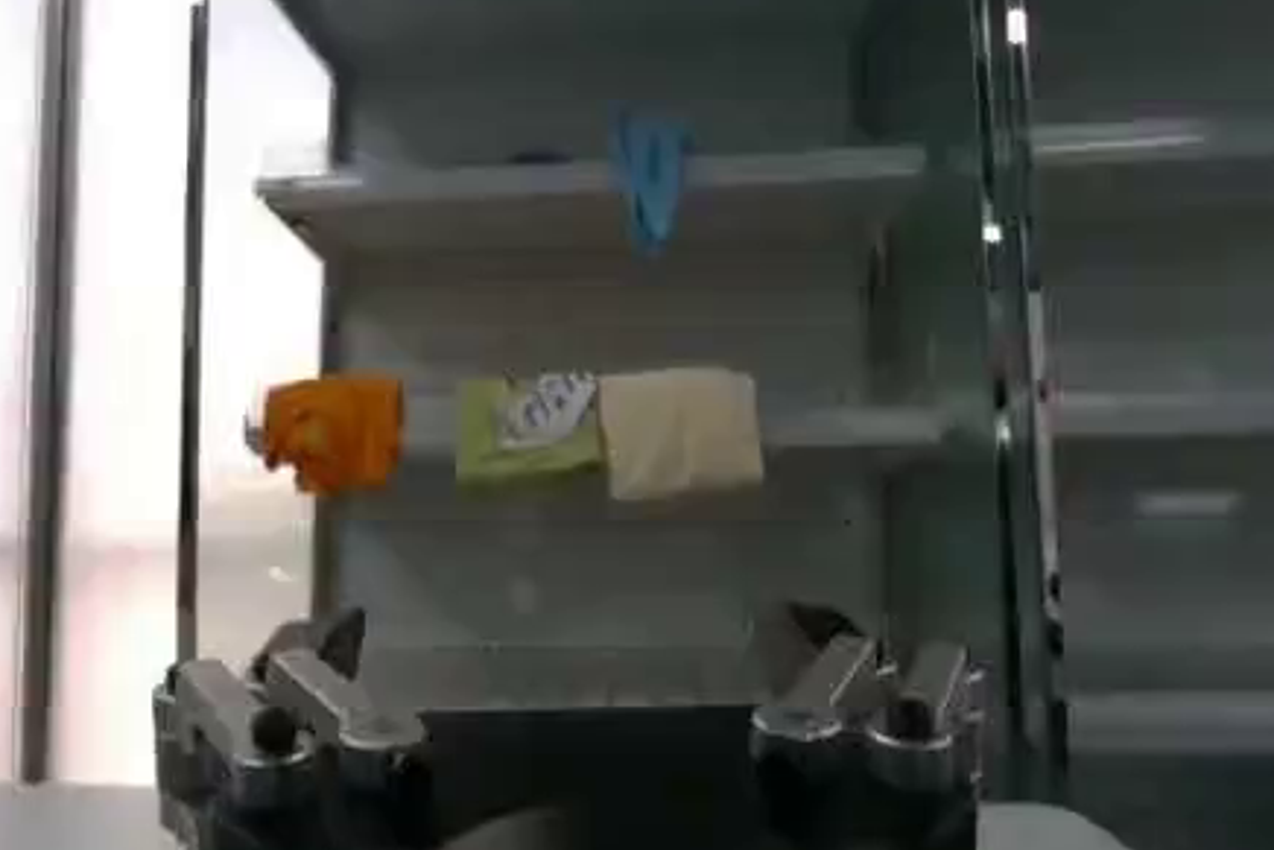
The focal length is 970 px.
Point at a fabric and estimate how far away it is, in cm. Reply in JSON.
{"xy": [530, 419], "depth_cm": 122.0}
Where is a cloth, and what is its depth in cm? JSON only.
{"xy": [679, 413], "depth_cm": 120.1}
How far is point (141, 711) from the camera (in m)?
1.900
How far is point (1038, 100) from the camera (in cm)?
120.9
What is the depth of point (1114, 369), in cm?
144.1
